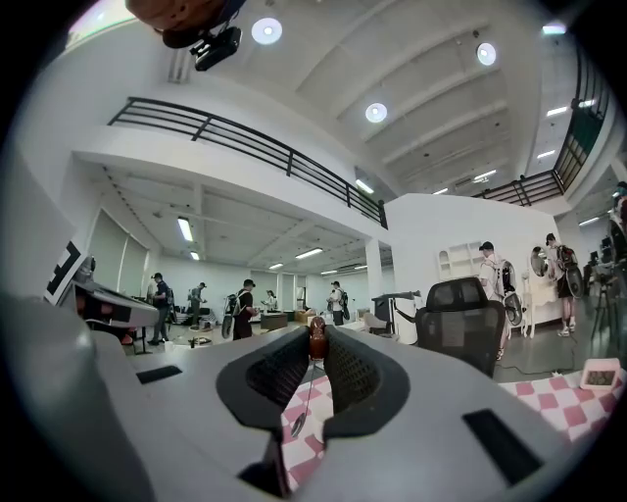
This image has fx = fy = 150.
Query: how far away is the spot at pixel <338, 180> from the camera in this shot
Use m. Digits only.
Result: 3.46
Query: how far away is the spot at pixel <227, 139> from the camera in this shot
Use m. Digits only.
Result: 1.83
Query: how far away is the spot at pixel <400, 244> from the camera in this shot
Use m. Digits only.
Result: 3.71
Query: how far away is the spot at pixel <307, 295> from the camera in this shot
Use m. Digits only.
Result: 7.80
Query: how far away is the spot at pixel <350, 246> from the camera in this shot
Use m. Digits only.
Result: 4.55
Query: how far away is the spot at pixel <295, 286> from the camera in this shot
Use m. Digits only.
Result: 7.54
Query: What distance is the spot at pixel <253, 220> from the camera at in m? Digits only.
Result: 2.96
